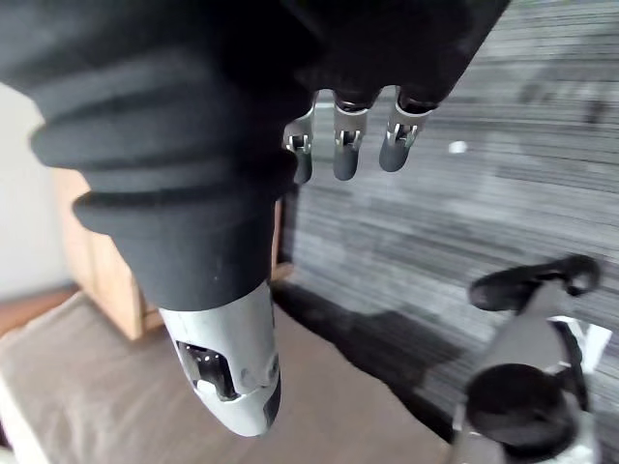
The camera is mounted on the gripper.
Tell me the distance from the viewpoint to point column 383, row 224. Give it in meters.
0.695 m
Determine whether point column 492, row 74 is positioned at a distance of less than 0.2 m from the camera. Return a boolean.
False
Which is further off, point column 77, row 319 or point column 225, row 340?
Point column 77, row 319
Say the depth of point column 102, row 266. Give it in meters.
0.603 m
